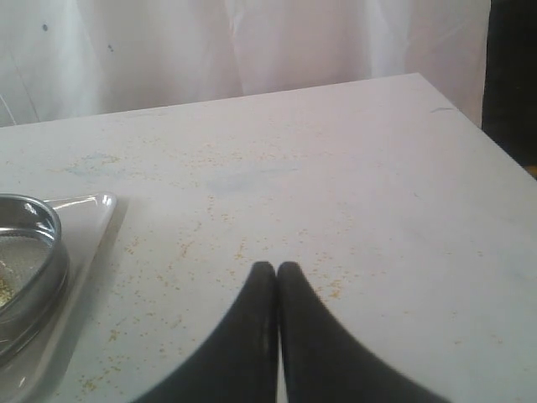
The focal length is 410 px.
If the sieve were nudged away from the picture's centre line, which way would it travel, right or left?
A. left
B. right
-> A
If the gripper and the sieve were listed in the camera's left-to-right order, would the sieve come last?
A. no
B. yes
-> A
